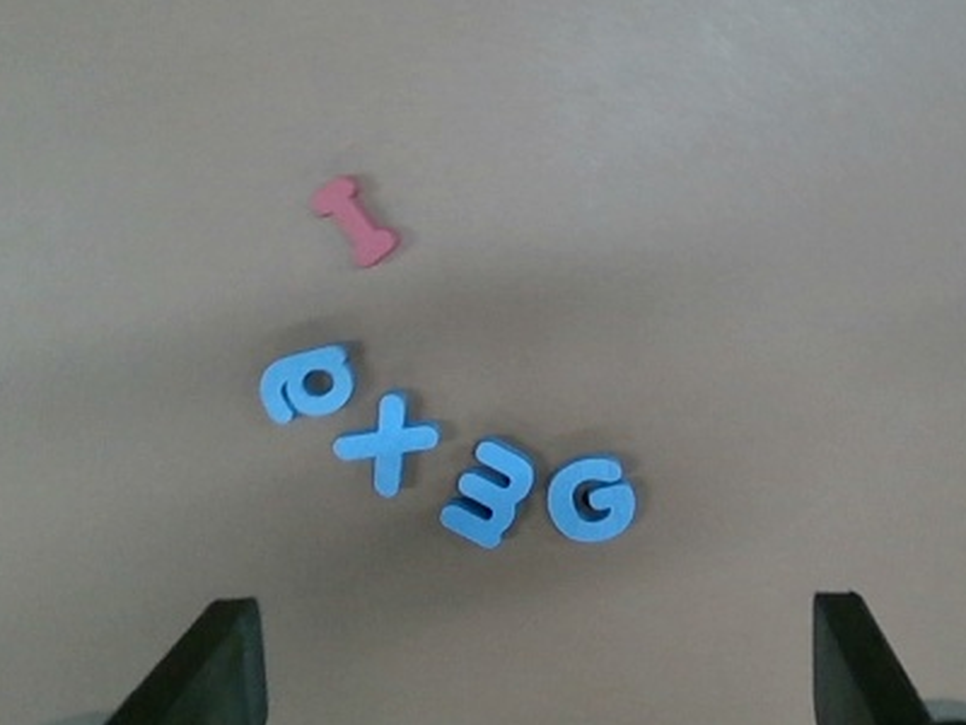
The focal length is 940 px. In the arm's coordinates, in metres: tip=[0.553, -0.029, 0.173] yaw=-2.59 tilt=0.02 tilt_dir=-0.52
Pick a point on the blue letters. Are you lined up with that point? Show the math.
Blue letters: pixel (508, 491)
Going straight down, the gripper lands at: (573, 386)
Gap right in the picture ≈ -0.024 m
Gap up in the picture ≈ -0.037 m
Picture right, in the arm's axes = (cos(yaw), sin(yaw)) = (cos(-2.59), sin(-2.59)) = (-0.852, -0.524)
Picture up, in the arm's axes = (-sin(yaw), cos(yaw)) = (0.524, -0.852)
Move = gap right × picture right + gap up × picture up = -0.024 × (-0.852, -0.524) + (-0.037) × (0.524, -0.852) = (0.001, 0.044) m
Target = tip + move = (0.553, -0.029) + (0.001, 0.044) = (0.554, 0.015) m
Distance to move = √(0.001² + 0.044²) = 0.044 m
Lined up (within 0.02 m)? 0.044 ≥ 0.02, so no
